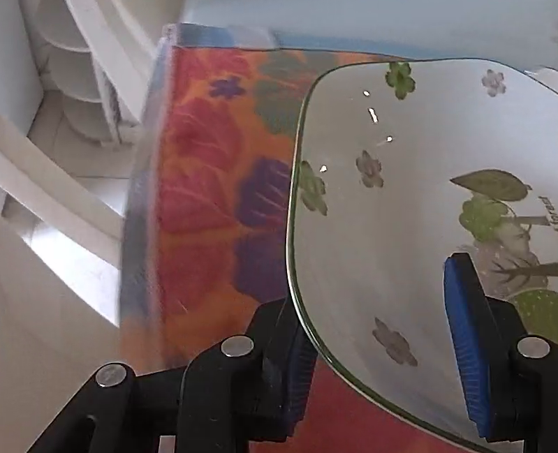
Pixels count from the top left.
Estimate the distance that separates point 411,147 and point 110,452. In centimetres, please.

Looks like 14.5 centimetres.

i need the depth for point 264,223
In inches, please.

It's roughly 9.9 inches from the lens.

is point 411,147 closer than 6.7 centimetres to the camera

No.

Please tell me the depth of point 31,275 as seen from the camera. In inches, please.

10.3 inches or so.

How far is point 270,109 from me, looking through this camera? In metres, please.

It's 0.294 metres away.

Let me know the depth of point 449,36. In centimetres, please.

Estimated at 38.3 centimetres.

